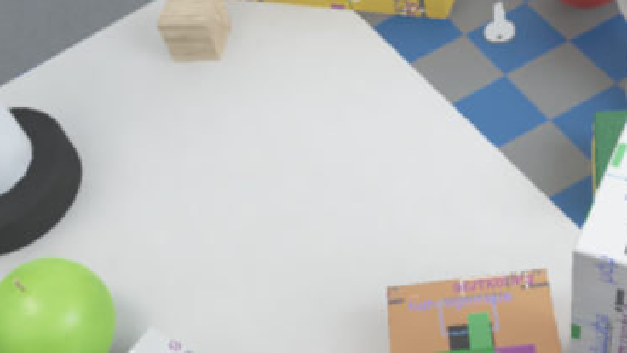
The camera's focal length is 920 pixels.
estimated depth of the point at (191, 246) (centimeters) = 59.9
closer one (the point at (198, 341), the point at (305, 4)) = point at (198, 341)
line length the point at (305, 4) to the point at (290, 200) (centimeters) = 18.8
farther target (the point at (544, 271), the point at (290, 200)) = point at (290, 200)
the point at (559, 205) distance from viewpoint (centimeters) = 56.1
